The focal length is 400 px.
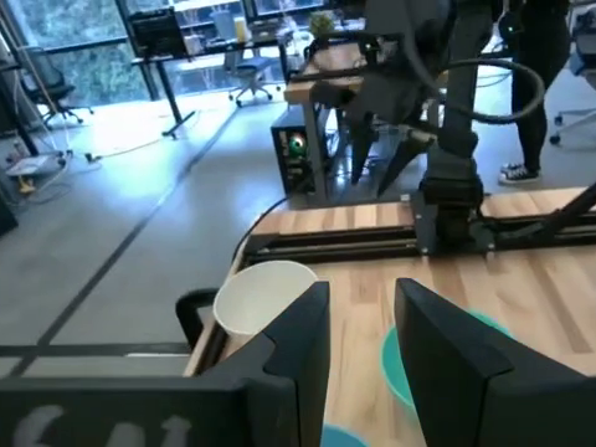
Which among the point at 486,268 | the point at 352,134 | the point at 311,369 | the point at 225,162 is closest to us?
the point at 311,369

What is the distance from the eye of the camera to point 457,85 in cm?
58.4

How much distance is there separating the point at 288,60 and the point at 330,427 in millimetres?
4123

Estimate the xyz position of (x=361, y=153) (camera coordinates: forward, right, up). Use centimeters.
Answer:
(45.3, 7.3, 7.9)

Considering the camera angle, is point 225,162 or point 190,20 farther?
point 190,20

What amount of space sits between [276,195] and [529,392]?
109.29 inches

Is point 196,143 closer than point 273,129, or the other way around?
point 273,129

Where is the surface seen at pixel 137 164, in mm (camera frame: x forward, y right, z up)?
(3872, -1501, 553)

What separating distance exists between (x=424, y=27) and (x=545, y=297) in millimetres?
424

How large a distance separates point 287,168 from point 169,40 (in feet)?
7.626

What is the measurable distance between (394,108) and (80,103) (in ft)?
19.128

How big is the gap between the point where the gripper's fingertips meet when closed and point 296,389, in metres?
0.054

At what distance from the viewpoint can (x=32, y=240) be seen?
2958mm

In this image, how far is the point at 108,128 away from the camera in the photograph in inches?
197.00

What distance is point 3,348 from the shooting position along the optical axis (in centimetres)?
200.3

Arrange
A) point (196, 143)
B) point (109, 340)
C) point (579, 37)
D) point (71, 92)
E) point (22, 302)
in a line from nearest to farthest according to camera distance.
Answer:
point (109, 340) → point (22, 302) → point (579, 37) → point (196, 143) → point (71, 92)

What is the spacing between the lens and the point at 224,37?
13.791 feet

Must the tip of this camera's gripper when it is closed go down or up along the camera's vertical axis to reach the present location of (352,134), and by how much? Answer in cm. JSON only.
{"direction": "up", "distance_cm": 12.2}

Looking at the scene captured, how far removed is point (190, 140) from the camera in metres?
4.197

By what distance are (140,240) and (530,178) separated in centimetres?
251.6

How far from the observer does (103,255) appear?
257.9 cm

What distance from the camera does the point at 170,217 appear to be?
282.7 centimetres

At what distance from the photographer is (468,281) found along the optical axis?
0.616 metres

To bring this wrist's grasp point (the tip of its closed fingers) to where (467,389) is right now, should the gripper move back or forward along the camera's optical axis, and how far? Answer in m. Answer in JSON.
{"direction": "back", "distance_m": 0.047}

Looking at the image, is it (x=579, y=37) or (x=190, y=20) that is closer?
(x=579, y=37)

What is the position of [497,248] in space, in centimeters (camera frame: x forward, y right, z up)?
(65.7, 33.7, -4.3)

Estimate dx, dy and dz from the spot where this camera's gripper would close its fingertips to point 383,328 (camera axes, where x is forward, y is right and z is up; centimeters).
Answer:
(46.2, 10.6, -13.1)
